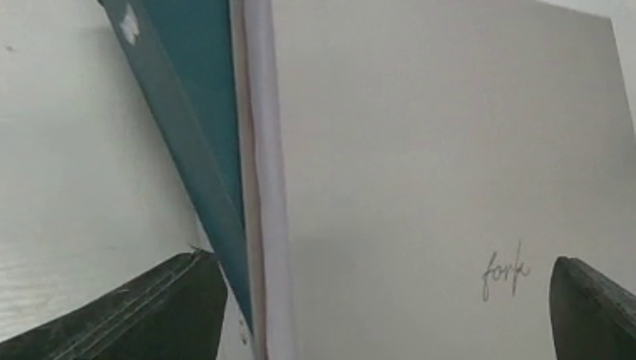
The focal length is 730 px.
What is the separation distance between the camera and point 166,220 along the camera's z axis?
0.335 m

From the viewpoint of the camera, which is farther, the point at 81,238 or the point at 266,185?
the point at 81,238

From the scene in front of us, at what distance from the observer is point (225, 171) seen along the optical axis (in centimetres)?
27.0

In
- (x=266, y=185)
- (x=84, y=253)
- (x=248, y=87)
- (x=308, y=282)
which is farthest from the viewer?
(x=84, y=253)

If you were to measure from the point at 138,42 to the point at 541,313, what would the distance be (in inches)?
7.31

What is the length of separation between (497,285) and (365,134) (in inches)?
2.85

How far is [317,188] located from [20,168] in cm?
14.7

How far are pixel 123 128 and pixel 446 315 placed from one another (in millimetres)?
177

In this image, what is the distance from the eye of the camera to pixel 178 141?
0.963 feet

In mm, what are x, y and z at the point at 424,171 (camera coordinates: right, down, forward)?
(38, -3, 256)

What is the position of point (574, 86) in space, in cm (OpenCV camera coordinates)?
(11.1, -4.1, 30.4)

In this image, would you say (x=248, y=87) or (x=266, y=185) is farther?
(x=248, y=87)

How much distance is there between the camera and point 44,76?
0.333 meters

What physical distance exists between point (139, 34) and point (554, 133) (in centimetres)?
16.9

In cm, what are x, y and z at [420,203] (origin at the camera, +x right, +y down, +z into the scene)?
(3.6, 0.8, 25.2)

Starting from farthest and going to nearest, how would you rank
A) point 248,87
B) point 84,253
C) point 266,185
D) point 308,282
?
point 84,253 > point 248,87 > point 266,185 > point 308,282

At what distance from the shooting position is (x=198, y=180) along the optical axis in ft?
0.945

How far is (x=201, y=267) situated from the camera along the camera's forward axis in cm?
14.0

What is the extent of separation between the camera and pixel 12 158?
0.317 meters

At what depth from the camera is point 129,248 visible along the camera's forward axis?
1.064 feet

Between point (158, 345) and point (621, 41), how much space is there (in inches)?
19.18

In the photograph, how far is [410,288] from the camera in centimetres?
24.0
